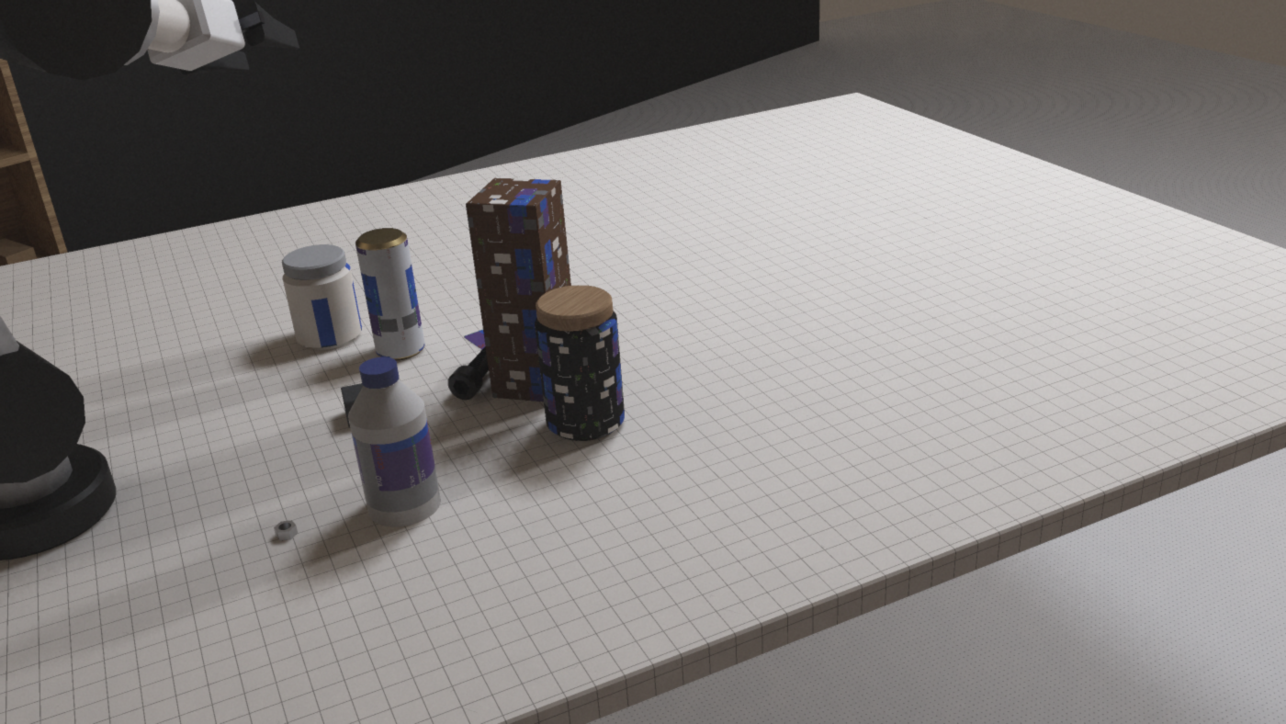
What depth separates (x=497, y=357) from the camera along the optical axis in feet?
3.726

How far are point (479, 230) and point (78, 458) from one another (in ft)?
1.344

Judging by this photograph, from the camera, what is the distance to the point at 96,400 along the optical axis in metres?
1.208

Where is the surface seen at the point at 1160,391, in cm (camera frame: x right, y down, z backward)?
(48.5, 2.8, -109.2)

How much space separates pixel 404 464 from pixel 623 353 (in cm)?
34.1

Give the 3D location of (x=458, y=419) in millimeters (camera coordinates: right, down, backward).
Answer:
(-178, 56, -1127)

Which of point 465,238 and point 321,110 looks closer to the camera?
point 465,238

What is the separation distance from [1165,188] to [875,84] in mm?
1662

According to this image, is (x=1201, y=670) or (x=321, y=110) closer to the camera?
(x=1201, y=670)

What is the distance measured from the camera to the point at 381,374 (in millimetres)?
927

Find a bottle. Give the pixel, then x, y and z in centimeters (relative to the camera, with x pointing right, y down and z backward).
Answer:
(393,447), at (-20.1, 6.9, -94.0)

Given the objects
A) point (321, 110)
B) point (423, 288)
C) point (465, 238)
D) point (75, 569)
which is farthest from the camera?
point (321, 110)

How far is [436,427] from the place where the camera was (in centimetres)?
111.6

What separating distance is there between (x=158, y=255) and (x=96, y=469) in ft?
2.020

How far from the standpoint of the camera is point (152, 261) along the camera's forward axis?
154.5 centimetres

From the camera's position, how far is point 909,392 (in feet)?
3.671

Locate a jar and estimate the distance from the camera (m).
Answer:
[580,362], 1.032 m

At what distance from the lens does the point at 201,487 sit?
1.048 m

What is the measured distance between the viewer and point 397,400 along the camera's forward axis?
93.8 centimetres
